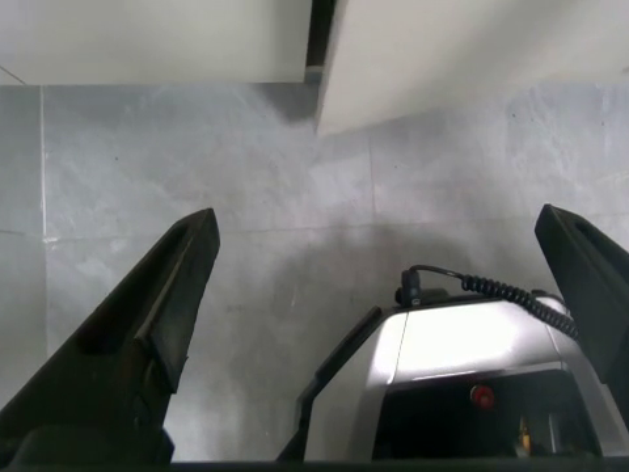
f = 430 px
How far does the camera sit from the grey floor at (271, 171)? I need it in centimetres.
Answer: 76.9 cm
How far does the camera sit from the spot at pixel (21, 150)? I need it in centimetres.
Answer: 68.1 cm
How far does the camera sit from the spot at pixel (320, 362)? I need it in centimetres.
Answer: 76.3 cm
